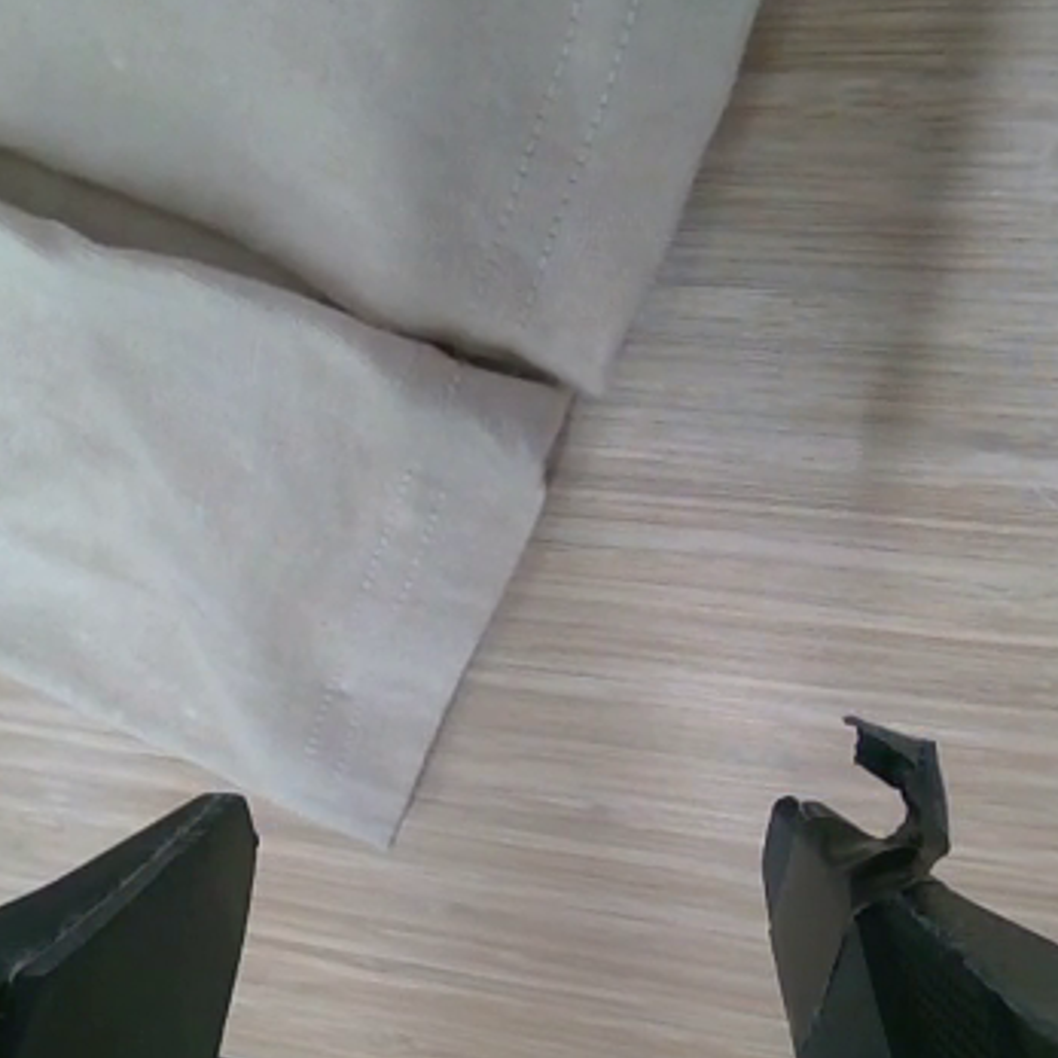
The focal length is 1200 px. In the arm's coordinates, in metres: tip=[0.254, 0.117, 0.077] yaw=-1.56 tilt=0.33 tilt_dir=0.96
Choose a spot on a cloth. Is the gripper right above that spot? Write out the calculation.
Cloth: at (178, 495)
Going straight down, the gripper lands at: (617, 543)
Gap right in the image ≈ -0.079 m
Gap up in the image ≈ -0.002 m
Image right, in the arm's axes = (cos(yaw), sin(yaw)) = (cos(-1.56), sin(-1.56)) = (0.011, -1.000)
Image up, in the arm's axes = (-sin(yaw), cos(yaw)) = (1.000, 0.011)
Move = gap right × image right + gap up × image up = -0.079 × (0.011, -1.000) + (-0.002) × (1.000, 0.011) = (-0.003, 0.079) m
Target = tip + move = (0.254, 0.117) + (-0.003, 0.079) = (0.251, 0.196) m
Distance to move = √((-0.003)² + 0.079²) = 0.079 m
Lined up (within 0.02 m)? 0.079 ≥ 0.02, so no
